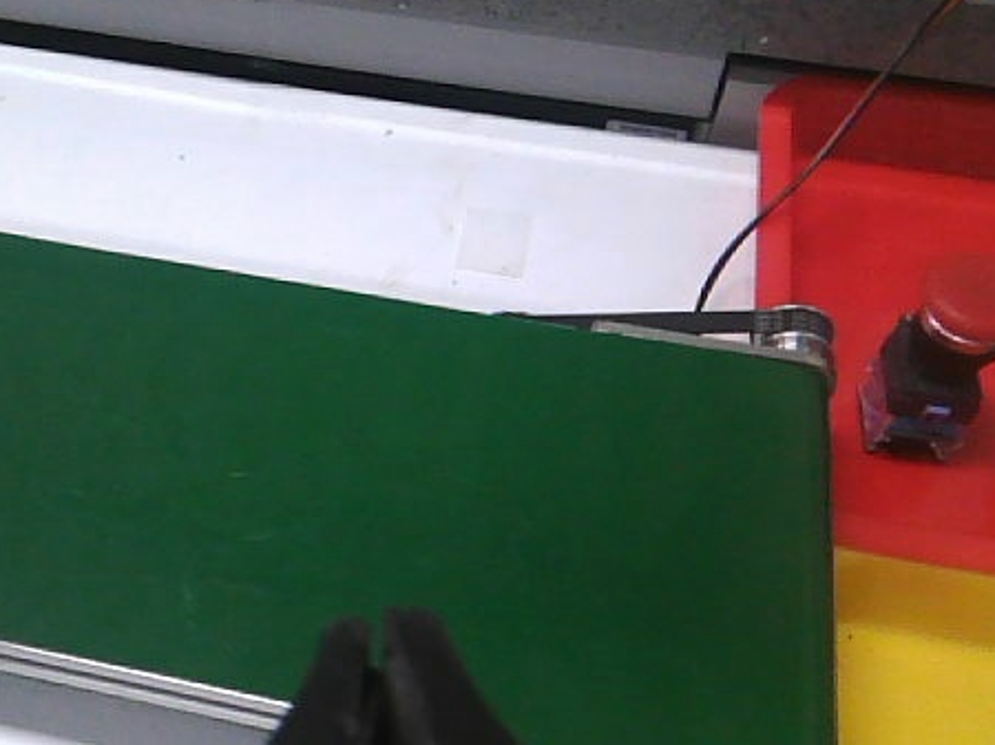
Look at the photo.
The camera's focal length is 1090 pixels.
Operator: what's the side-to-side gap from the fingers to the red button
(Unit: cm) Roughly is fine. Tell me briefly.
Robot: My estimate is 20 cm right.
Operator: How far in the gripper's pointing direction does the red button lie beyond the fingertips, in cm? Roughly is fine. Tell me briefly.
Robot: 26 cm or so.
